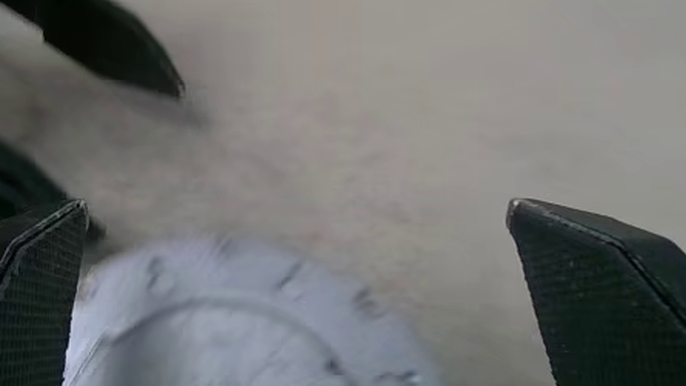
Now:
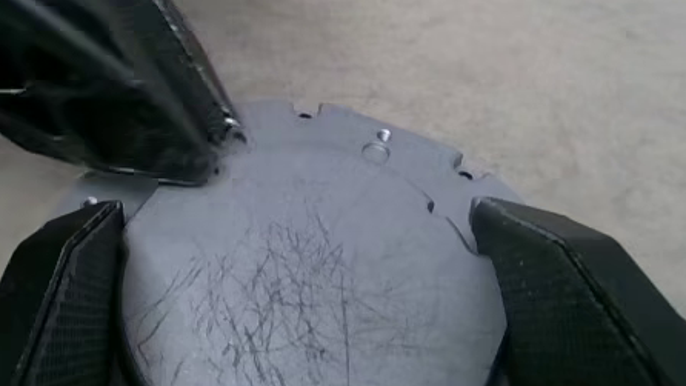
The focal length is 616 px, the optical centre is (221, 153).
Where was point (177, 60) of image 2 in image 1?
moved
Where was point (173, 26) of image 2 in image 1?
moved
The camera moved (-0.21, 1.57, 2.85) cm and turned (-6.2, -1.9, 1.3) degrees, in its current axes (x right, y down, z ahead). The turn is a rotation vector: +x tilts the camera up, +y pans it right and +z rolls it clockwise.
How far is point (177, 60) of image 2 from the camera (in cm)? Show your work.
Match in image 1: it moved, so can't triangulate
Estimated depth ≈ 11.1 cm
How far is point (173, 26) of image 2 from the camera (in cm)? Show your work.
Match in image 1: it moved, so can't triangulate
Estimated depth ≈ 11.4 cm
